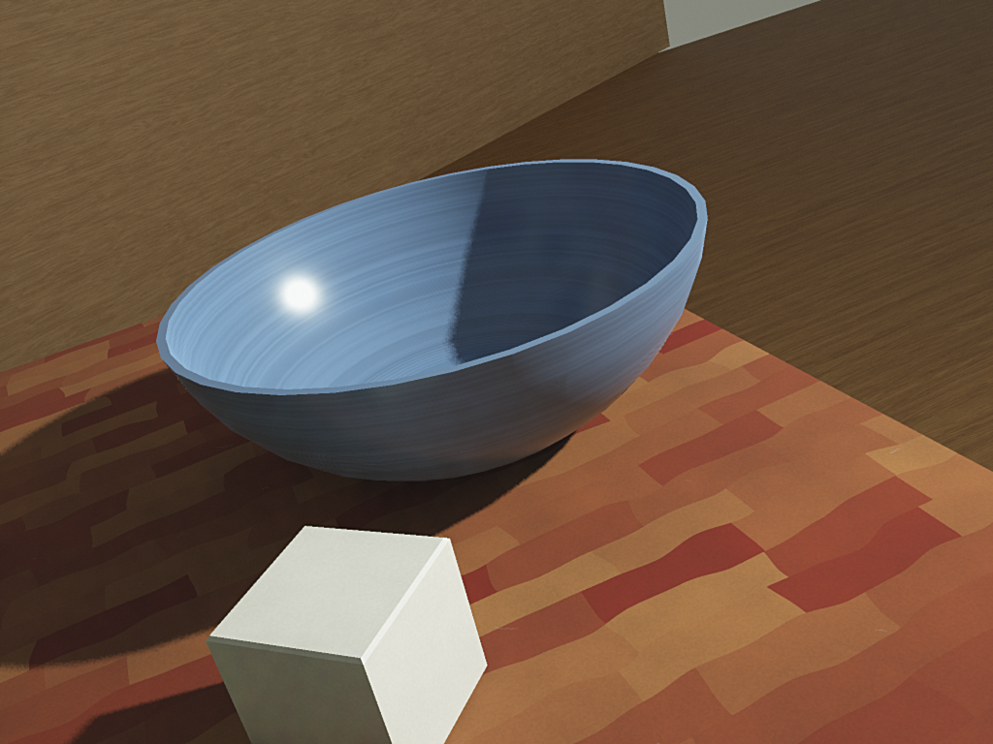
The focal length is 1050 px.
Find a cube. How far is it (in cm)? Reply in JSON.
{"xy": [352, 642], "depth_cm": 21.2}
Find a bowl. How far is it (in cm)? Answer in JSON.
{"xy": [441, 310], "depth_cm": 42.2}
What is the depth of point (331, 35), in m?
3.672
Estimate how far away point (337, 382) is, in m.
0.395
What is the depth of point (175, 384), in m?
0.454
